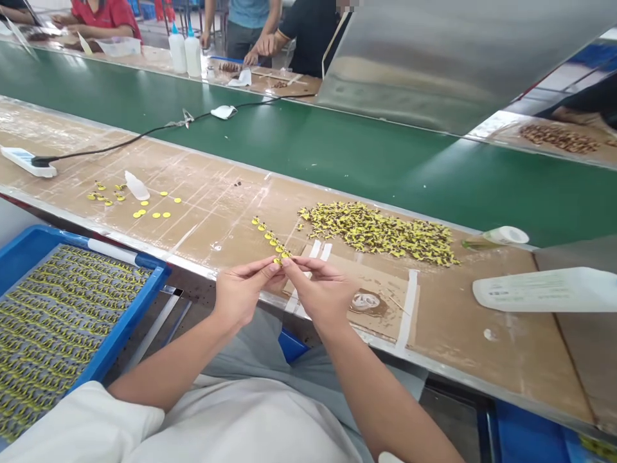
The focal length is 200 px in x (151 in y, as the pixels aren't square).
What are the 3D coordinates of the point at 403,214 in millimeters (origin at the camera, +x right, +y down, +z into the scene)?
(226, -59, 647)

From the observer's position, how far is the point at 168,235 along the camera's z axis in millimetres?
376

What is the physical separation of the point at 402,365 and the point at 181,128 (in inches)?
42.54

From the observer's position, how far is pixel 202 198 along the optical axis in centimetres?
45.9

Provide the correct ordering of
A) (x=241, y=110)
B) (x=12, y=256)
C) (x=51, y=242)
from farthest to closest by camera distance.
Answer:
1. (x=241, y=110)
2. (x=51, y=242)
3. (x=12, y=256)

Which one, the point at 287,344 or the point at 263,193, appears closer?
the point at 263,193

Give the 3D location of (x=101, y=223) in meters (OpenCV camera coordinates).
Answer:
(-0.458, -0.023, 0.330)

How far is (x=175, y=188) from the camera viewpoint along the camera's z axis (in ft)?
1.470

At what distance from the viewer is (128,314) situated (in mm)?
344

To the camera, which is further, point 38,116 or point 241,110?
point 241,110

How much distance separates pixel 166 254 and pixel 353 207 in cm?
48.1

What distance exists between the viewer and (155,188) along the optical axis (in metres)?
0.426

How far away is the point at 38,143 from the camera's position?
36.0cm

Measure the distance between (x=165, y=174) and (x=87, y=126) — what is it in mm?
394

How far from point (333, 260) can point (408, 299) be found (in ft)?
0.538

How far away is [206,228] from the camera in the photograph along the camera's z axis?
0.418 metres

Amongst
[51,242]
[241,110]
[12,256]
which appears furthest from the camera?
[241,110]

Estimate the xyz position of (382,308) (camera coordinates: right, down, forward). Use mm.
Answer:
(128, 192, 462)

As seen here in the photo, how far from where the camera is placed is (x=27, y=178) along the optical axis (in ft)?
0.987

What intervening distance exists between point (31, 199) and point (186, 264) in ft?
1.494

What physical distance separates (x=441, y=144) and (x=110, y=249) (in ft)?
4.172

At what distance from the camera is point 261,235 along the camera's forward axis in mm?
462
